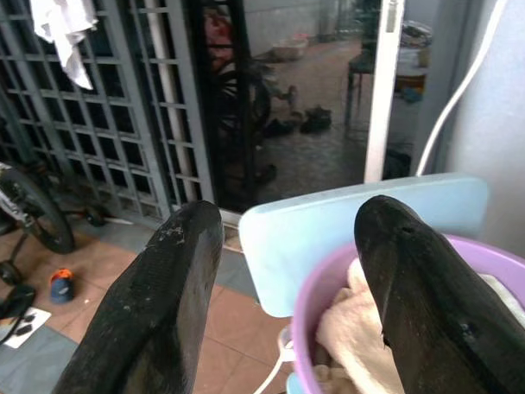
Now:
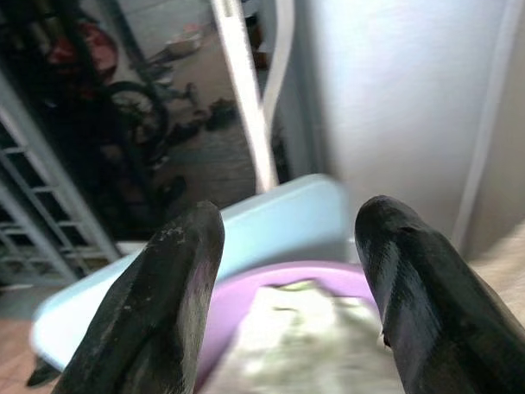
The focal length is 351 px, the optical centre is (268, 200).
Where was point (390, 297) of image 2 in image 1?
on the gripper
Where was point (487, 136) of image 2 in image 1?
out of view
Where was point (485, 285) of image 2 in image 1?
on the gripper
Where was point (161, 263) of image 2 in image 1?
on the gripper
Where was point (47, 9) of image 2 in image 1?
out of view
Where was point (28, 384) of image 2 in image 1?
hidden
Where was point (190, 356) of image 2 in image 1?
on the gripper
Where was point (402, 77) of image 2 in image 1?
out of view
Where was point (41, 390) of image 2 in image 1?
hidden
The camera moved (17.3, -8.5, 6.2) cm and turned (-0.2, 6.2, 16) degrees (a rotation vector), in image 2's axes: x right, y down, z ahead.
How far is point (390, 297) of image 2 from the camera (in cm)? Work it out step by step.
In image 1: it moves with the camera, so can't triangulate
Estimated depth ≈ 7.9 cm
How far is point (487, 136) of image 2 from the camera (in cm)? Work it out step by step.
In image 1: out of view, so can't triangulate
Estimated depth ≈ 68.0 cm
